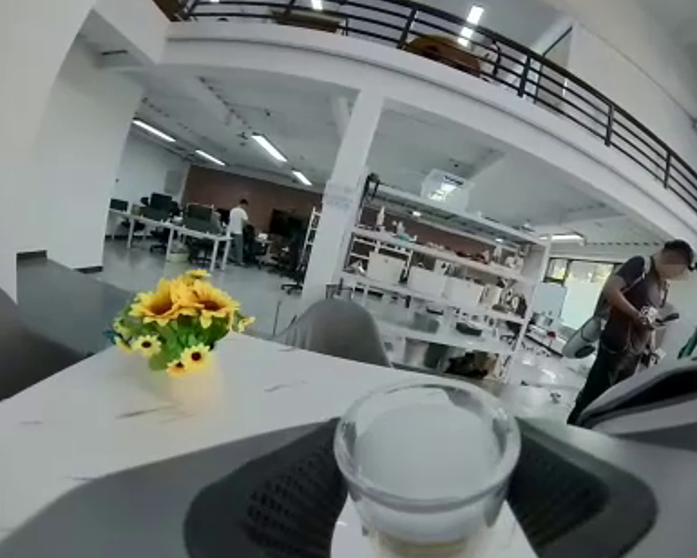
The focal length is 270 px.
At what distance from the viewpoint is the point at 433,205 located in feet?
7.594

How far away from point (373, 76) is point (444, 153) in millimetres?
1661

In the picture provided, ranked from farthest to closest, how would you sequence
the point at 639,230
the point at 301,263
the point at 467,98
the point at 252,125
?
the point at 301,263 > the point at 252,125 > the point at 639,230 > the point at 467,98

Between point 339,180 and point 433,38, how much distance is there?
1907 mm

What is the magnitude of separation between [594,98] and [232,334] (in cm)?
411.6

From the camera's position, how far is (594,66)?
206.8cm

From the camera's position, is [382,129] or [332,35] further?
[382,129]

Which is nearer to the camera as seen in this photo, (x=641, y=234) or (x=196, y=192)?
(x=641, y=234)

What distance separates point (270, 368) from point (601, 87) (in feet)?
14.604

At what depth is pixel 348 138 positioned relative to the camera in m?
2.264

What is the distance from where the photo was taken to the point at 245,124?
4.649 metres

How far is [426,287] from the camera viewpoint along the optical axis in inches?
97.18

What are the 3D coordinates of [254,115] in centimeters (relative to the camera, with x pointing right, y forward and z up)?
(-160.5, 411.9, 258.3)

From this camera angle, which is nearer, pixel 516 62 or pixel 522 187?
pixel 516 62

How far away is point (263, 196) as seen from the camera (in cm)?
642.6

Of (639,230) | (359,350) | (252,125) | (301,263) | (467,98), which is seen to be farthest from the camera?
(301,263)

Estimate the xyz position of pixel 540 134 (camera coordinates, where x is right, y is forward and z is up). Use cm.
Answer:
(175.7, 202.3, 143.4)

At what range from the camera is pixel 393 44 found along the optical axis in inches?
95.31

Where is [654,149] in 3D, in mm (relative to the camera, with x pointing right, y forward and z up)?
(3823, 1954, 1806)

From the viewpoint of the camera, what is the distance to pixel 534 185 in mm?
3106

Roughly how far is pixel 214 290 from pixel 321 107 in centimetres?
362.1

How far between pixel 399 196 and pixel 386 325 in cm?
121.3

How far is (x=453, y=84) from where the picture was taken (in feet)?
6.541
